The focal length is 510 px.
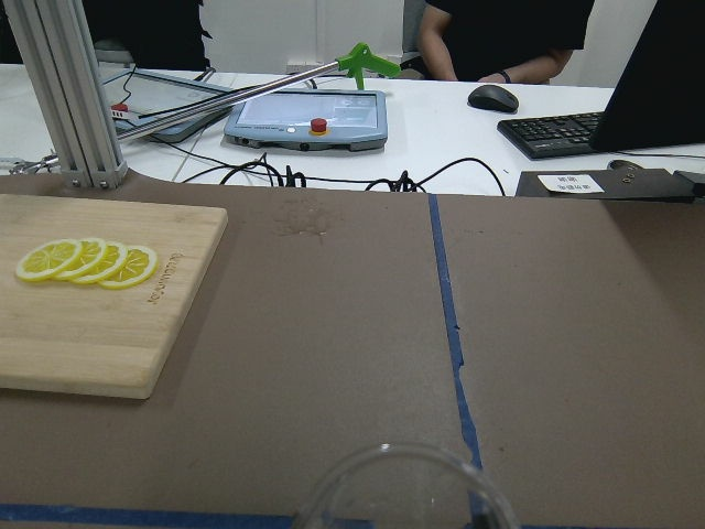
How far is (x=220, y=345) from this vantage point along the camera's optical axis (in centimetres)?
42.6

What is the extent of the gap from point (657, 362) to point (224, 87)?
36.61 inches

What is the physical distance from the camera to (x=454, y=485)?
0.330 metres

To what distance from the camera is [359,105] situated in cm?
101.6

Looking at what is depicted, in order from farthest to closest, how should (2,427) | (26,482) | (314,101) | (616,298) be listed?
1. (314,101)
2. (616,298)
3. (2,427)
4. (26,482)

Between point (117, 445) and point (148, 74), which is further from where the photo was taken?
point (148, 74)

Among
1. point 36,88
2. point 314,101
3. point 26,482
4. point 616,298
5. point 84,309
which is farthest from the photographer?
point 314,101

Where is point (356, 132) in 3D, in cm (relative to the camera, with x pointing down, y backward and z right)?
(-23.4, -91.8, 0.5)

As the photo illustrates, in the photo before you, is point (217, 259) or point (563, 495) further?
point (217, 259)

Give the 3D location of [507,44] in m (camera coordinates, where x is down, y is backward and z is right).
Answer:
(-0.655, -1.529, 0.461)

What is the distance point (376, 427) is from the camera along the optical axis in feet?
1.218

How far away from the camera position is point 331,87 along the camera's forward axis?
43.19 inches

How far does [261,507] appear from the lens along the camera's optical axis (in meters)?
0.323

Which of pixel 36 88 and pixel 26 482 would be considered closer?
pixel 26 482

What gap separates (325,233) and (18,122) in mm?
775

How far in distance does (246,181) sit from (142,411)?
0.515 meters

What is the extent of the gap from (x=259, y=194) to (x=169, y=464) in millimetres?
343

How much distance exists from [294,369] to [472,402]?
0.462 feet

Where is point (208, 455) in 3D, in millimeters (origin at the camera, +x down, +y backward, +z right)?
(132, -349, -99)

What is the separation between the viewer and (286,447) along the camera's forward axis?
35.5 centimetres

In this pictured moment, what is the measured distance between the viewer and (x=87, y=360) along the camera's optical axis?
387 mm

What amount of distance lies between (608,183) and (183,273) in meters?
0.598

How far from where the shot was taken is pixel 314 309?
463mm
